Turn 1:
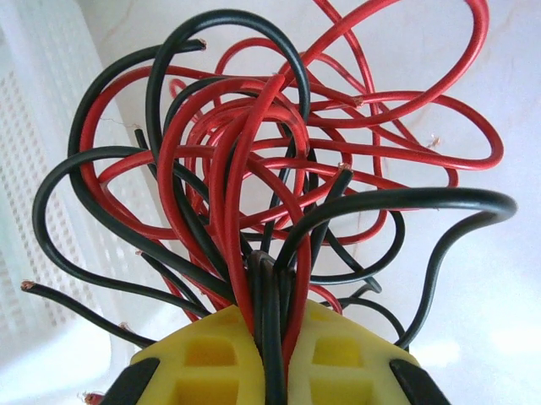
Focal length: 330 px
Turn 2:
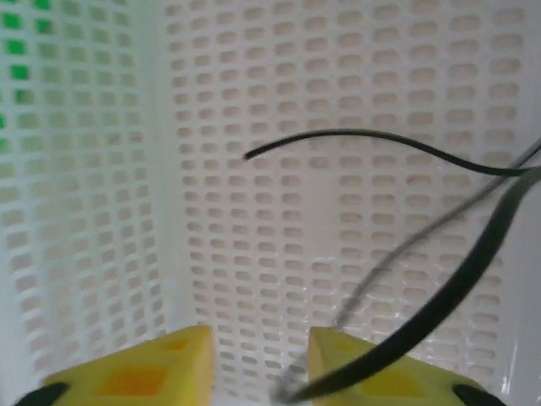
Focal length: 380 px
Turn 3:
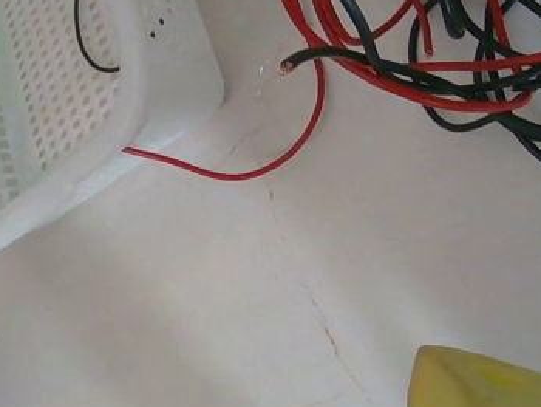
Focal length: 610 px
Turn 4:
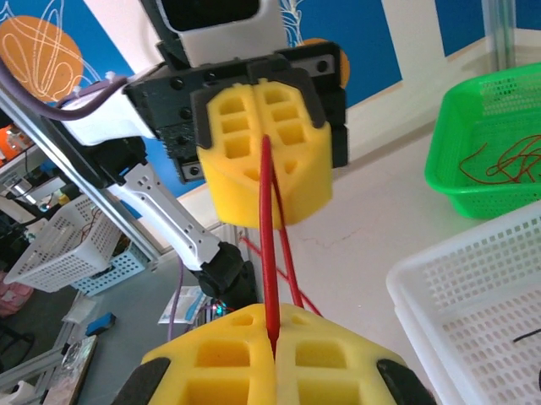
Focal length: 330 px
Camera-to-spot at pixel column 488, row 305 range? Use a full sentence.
In this image, the depth of the spot at pixel column 488, row 305 is roughly 44.0 cm.

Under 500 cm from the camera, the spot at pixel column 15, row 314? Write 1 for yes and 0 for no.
1

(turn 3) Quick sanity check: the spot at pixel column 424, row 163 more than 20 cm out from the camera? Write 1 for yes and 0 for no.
1

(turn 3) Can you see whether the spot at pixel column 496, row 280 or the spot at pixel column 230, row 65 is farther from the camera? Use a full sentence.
Comparing the spot at pixel column 230, row 65 and the spot at pixel column 496, row 280, the more distant object is the spot at pixel column 230, row 65.

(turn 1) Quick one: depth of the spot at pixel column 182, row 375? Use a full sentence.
In camera coordinates, the spot at pixel column 182, row 375 has a depth of 5.9 cm.

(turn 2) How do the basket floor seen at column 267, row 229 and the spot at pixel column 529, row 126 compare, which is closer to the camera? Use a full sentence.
Between the spot at pixel column 529, row 126 and the basket floor seen at column 267, row 229, the nearer to the camera turns out to be the spot at pixel column 529, row 126.

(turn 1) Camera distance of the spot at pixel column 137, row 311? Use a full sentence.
Measured from the camera, the spot at pixel column 137, row 311 is 29.7 cm away.

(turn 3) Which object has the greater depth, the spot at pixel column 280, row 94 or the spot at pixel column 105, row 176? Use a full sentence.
Between the spot at pixel column 280, row 94 and the spot at pixel column 105, row 176, the object deeper in the scene is the spot at pixel column 105, row 176.

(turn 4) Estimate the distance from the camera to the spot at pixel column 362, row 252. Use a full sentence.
From the lens, the spot at pixel column 362, row 252 is about 61.7 cm away.

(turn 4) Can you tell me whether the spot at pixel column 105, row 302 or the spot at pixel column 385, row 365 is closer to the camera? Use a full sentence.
Of the spot at pixel column 105, row 302 and the spot at pixel column 385, row 365, the camera is closer to the spot at pixel column 385, row 365.

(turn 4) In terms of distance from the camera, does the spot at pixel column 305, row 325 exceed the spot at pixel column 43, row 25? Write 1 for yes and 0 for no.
0

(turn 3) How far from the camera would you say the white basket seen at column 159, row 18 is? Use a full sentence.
The distance between the lens and the white basket seen at column 159, row 18 is 28.0 cm.

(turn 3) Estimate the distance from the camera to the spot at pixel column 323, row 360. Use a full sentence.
Looking through the camera, the spot at pixel column 323, row 360 is about 30.1 cm away.

